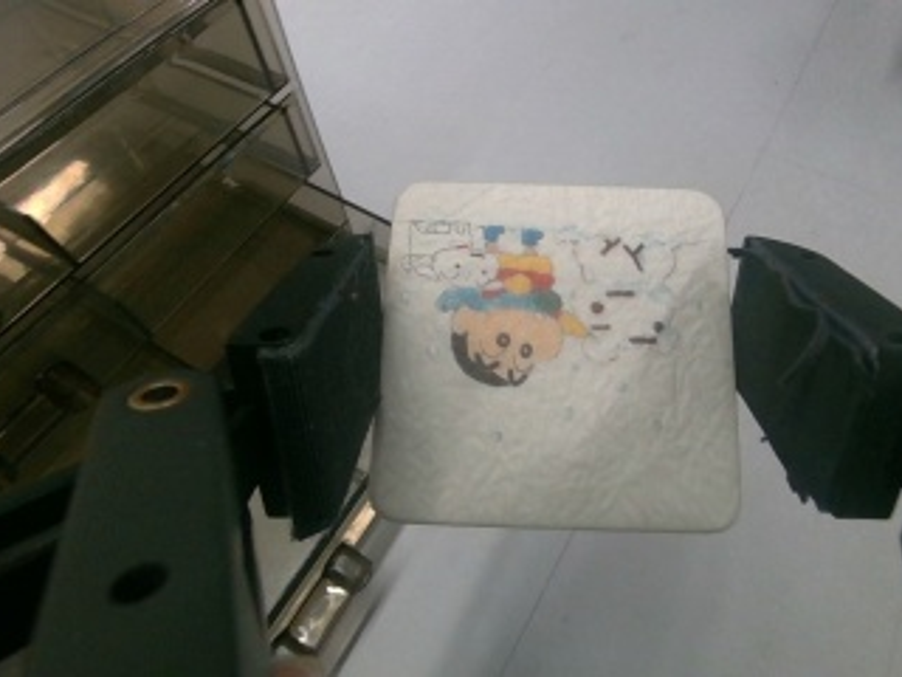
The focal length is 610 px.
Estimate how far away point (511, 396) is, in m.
0.088
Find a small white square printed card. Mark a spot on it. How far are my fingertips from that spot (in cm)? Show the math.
Where the fingertips would meet: at (543, 312), depth ≈ 10.8 cm
Small white square printed card: at (553, 427), depth ≈ 8.7 cm
Ahead = object depth - fingertip depth = 8.7 - 10.8 = -2.1 cm
Right of the fingertips ≈ 0.1 cm
Down from the fingertips ≈ 1.7 cm
Distance = √(ahead² + right² + down²) = √((-2.1)² + 0.1² + 1.7²) = 2.7 cm
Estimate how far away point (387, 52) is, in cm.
30.1
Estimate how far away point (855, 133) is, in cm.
27.5
